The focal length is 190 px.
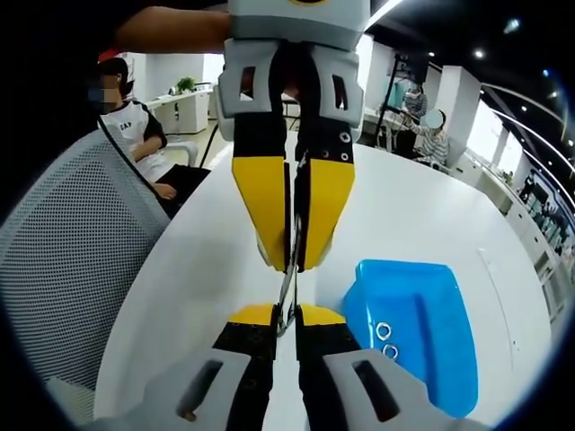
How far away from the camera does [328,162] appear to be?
0.076 m

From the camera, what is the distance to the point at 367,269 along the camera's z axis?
0.147m

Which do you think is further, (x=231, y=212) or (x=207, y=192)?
(x=207, y=192)

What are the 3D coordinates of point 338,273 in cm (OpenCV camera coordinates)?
(5.4, 5.9, 19.8)

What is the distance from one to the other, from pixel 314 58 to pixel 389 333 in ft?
0.748

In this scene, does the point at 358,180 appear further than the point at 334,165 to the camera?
Yes

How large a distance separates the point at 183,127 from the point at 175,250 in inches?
137.29

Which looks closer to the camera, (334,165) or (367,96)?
(334,165)

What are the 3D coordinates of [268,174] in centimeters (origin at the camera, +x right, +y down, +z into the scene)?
(-0.8, -1.7, 7.2)

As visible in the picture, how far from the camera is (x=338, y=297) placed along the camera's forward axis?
17.5 centimetres

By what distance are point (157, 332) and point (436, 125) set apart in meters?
2.325

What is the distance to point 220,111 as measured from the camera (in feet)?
0.240

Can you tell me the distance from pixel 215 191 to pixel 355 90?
254 millimetres

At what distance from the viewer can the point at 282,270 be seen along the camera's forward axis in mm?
78

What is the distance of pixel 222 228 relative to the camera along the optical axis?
0.227 m

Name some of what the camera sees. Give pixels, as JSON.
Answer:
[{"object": "thin metal tweezers", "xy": [288, 270]}]

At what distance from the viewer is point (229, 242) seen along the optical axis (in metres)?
0.212

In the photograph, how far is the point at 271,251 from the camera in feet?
0.246
